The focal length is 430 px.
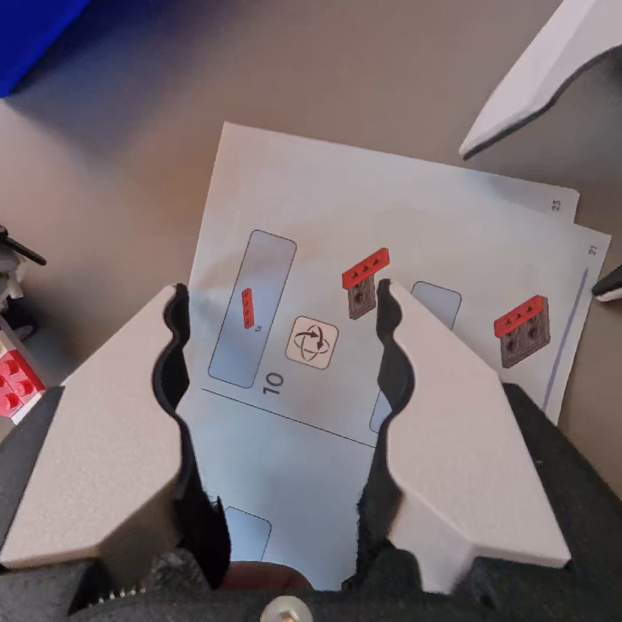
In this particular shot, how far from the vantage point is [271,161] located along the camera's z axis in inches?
6.22

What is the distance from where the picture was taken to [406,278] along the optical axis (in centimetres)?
15.7

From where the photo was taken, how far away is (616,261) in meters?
0.158

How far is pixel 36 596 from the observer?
0.172 ft

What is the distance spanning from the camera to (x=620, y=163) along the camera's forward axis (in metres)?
0.159

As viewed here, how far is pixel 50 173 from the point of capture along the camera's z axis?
157 mm

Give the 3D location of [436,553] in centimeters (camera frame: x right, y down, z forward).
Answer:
(1.9, 3.7, 6.5)

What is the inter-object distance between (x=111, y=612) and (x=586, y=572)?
0.204ft

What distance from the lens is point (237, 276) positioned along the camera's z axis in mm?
156

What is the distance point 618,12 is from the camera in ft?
0.362

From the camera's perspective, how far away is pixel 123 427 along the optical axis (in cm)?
7.8

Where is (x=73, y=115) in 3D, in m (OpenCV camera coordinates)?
(-0.089, -0.072, 0.158)

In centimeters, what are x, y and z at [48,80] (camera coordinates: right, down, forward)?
(-9.8, -8.5, 15.9)
